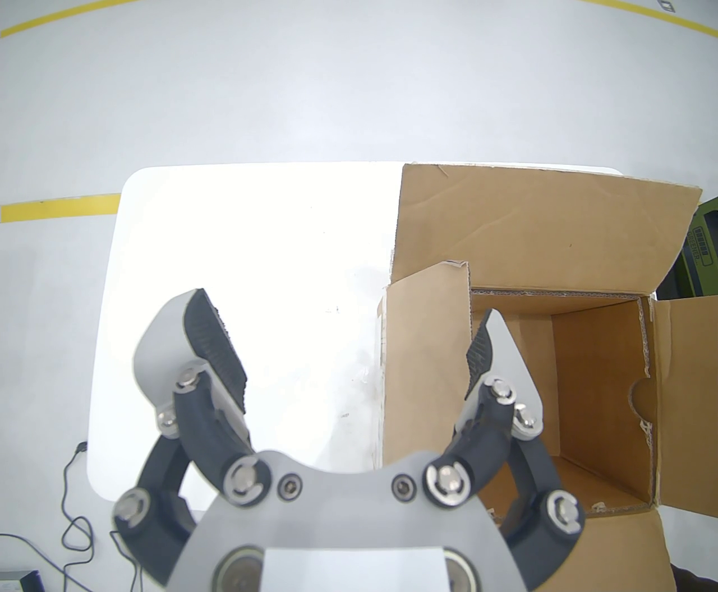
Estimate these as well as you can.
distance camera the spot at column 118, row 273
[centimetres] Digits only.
46.6
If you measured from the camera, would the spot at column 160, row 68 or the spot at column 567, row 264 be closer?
spot at column 567, row 264
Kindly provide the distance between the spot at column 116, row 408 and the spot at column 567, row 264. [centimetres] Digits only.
67.3
